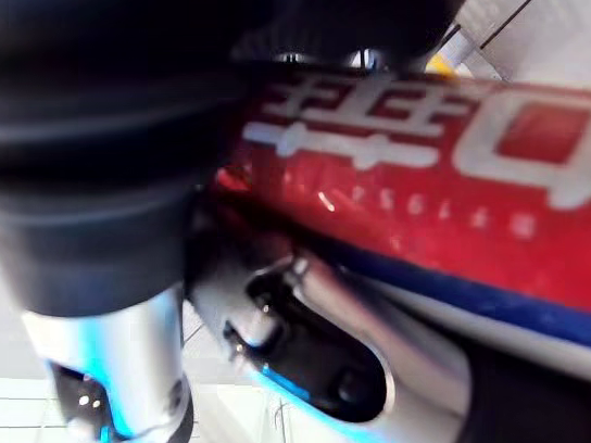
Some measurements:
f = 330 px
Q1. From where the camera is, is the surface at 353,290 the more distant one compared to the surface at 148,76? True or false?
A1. true

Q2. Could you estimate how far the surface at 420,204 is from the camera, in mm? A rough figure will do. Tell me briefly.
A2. Around 71 millimeters.

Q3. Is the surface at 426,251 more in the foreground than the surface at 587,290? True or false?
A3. false

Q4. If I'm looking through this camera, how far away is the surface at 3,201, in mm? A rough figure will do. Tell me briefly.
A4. 48 millimeters.

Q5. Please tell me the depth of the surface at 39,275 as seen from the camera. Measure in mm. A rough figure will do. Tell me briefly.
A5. Roughly 58 millimeters from the viewpoint.

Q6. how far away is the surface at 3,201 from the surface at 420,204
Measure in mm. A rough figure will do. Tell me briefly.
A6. Around 75 millimeters.

